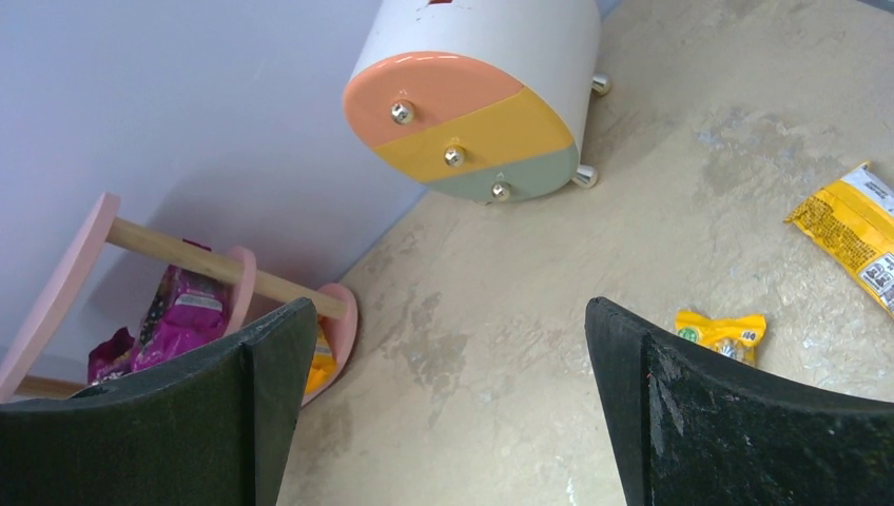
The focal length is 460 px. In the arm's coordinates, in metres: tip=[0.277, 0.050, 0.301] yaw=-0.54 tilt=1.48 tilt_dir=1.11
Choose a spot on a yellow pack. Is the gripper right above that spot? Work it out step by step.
Yellow pack: at (727, 336)
Going straight down, the gripper lands at: (722, 434)
Gap right in the image ~ 0.027 m
Gap up in the image ~ 0.065 m
Image right, in the arm's axes = (cos(yaw), sin(yaw)) = (cos(-0.54), sin(-0.54)) = (0.858, -0.514)
Image up, in the arm's axes = (-sin(yaw), cos(yaw)) = (0.514, 0.858)
Move = gap right * image right + gap up * image up = 0.027 * (0.858, -0.514) + 0.065 * (0.514, 0.858) = (0.057, 0.042) m
Target = tip + move = (0.277, 0.050) + (0.057, 0.042) = (0.334, 0.092) m
Length of the move = sqrt(0.057**2 + 0.042**2) = 0.071 m
Lined up (within 0.02 m)? 0.071 >= 0.02, so no
